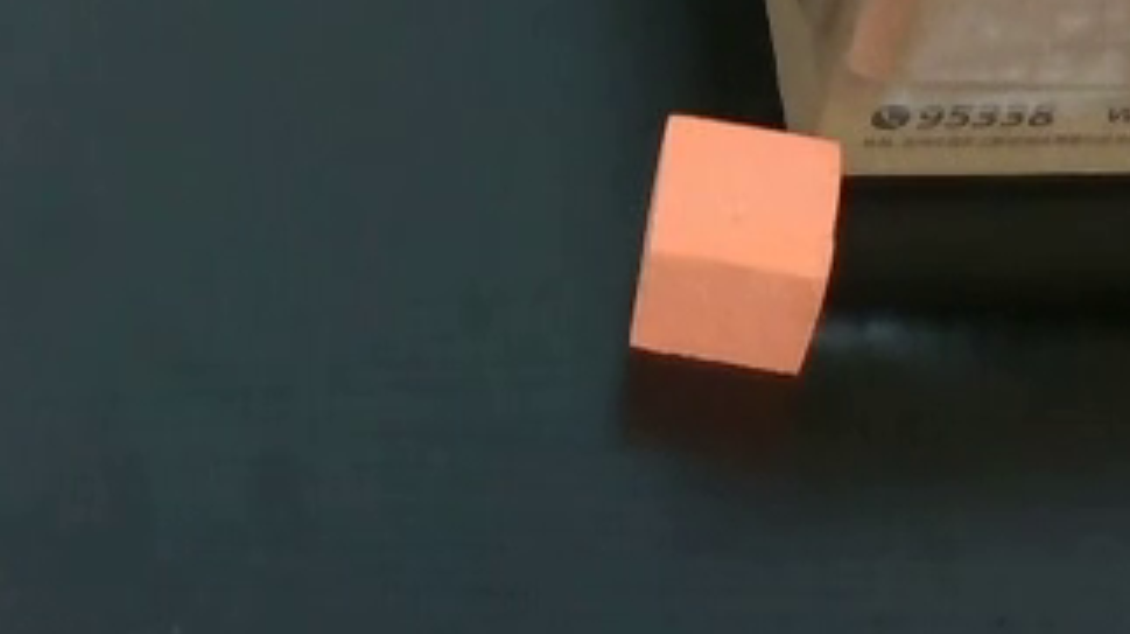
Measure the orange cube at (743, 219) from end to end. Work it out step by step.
Real span ≈ 4.8 cm
Edge pixels: (720, 360), (758, 132)
Span in the image = √((758 − 720)² + (360 − 132)²) = 231 px
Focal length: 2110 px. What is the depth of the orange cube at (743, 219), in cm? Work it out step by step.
Depth = focal length × real span / span in the image = 2110 × 4.8 / 231 = 43.8 cm
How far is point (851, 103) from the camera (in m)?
0.446
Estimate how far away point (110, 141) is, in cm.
47.3
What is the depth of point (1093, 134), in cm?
45.9
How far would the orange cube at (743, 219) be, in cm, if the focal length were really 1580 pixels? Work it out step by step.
Depth = focal length × real span / span in the image = 1580 × 4.8 / 231 = 32.8 cm
